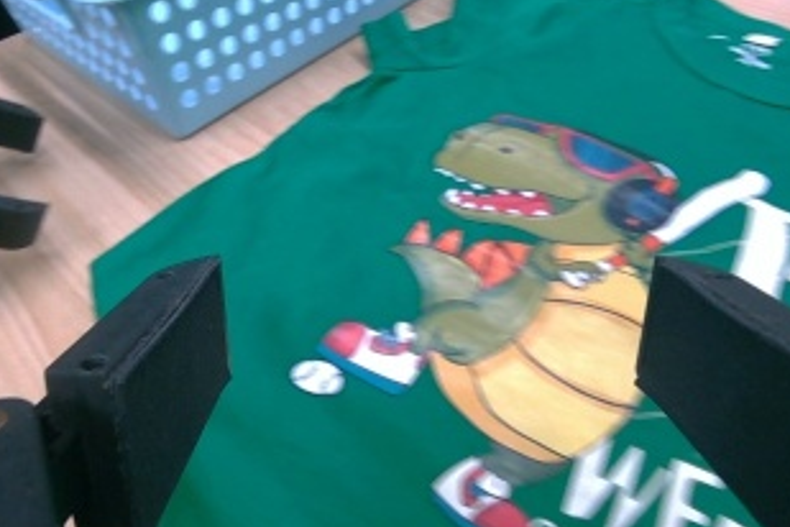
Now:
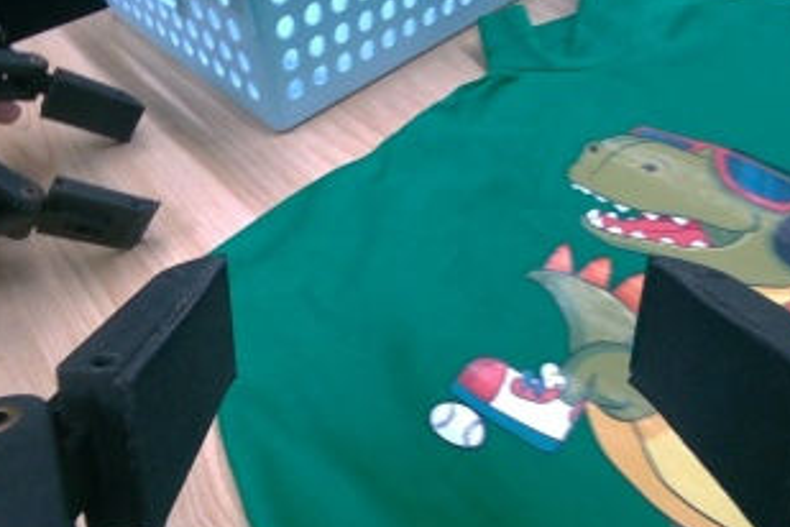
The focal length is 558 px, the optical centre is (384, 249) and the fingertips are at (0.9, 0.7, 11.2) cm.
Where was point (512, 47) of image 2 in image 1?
[392, 50]
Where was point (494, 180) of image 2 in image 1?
[368, 169]
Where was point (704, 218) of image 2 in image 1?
[547, 191]
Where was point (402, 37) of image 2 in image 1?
[291, 46]
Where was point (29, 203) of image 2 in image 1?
out of view
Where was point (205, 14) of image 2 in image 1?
[99, 34]
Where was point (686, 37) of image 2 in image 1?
[548, 33]
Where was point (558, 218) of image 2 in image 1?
[421, 198]
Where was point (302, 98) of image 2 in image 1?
[198, 106]
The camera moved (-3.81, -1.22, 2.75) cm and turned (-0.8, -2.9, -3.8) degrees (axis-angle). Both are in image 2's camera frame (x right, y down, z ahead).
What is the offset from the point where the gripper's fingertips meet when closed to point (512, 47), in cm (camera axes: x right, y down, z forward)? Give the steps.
Same point in image 1: (392, 50)
Lens distortion: small
Without the rotation = (392, 50) rotated by (0.8, 2.9, 3.8) degrees = (434, 43)
Parallax in x = 434 - 512 = -78 px
Pixels from centre = 434 - 384 = 50 px
Depth = (focal length · move right - pixels from centre · move ahead) / parallax = (558 · (-3.81) - 50 · 2.75) / (-78) = (-2125.98 - 137.5) / (-78) = -2263.48 / (-78) = 29.0 cm
Right of the camera = (x - centre x) · depth / focal length = (512 - 384) · 29.0 / 558 = 6.7 cm
Down from the camera = (y - centre y) · depth / focal length = (47 - 249) · 29.0 / 558 = -10.5 cm
From the fingertips = (right, down, depth) - fingertips = (6.7, -10.5, 29.0) - (0.9, 0.7, 11.2) = (5.8, -11.2, 17.8) cm
Would closing now pinch that exact spot? no
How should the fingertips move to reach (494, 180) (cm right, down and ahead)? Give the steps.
Same point in image 1: (368, 169)
Lens distortion: small
Without the rotation = (368, 169) rotated by (0.8, 2.9, 3.8) degrees = (402, 161)
Parallax in x = 402 - 494 = -92 px
Pixels from centre = 402 - 384 = 18 px
Depth = (focal length · move right - pixels from centre · move ahead) / parallax = (558 · (-3.81) - 18 · 2.75) / (-92) = (-2125.98 - 49.5) / (-92) = -2175.48 / (-92) = 23.6 cm
Right of the camera = (x - centre x) · depth / focal length = (494 - 384) · 23.6 / 558 = 4.7 cm
Down from the camera = (y - centre y) · depth / focal length = (180 - 249) · 23.6 / 558 = -2.9 cm
From the fingertips = (right, down, depth) - fingertips = (4.7, -2.9, 23.6) - (0.9, 0.7, 11.2) = (3.8, -3.6, 12.4) cm
Would closing now pinch that exact spot? no
